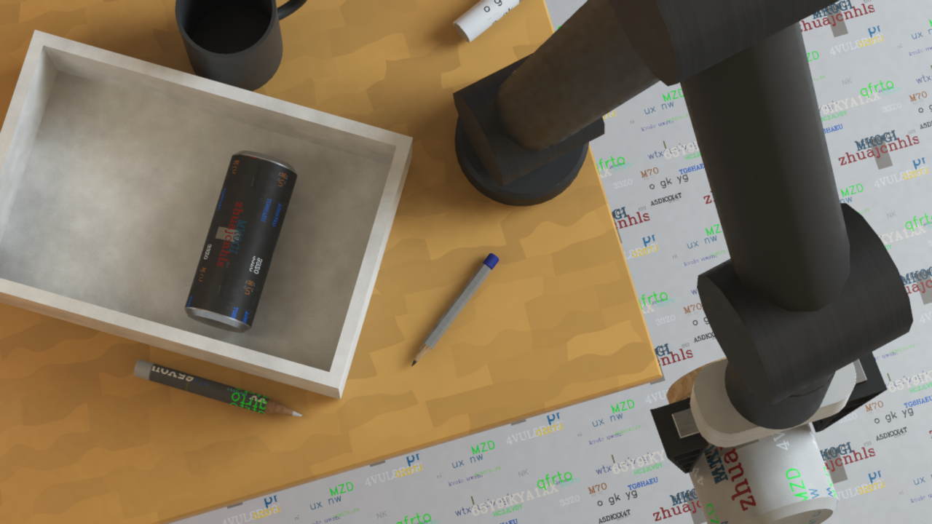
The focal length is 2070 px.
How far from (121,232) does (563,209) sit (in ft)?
1.147

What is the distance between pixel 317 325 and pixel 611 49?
1.934ft

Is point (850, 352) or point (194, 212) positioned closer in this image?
point (850, 352)

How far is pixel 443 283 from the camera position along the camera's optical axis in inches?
64.42

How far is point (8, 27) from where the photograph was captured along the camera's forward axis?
1658 millimetres

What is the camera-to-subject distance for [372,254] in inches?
61.49

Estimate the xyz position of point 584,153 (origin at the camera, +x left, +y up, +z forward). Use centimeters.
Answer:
(-9.3, 8.5, 162.5)

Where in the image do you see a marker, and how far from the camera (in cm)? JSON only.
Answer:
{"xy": [210, 388], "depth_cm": 160.1}

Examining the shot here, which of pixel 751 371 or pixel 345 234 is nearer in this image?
pixel 751 371

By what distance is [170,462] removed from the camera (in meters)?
1.603

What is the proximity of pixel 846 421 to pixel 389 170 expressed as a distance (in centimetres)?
113.8

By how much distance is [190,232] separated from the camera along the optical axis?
5.355ft

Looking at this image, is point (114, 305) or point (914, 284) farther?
point (914, 284)

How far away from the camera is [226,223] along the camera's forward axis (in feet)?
5.195

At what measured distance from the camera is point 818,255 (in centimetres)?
106.1

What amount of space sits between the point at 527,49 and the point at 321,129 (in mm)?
192

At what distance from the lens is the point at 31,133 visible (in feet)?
5.326

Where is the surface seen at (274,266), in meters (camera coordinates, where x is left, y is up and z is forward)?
(0.151, -0.003, 1.630)
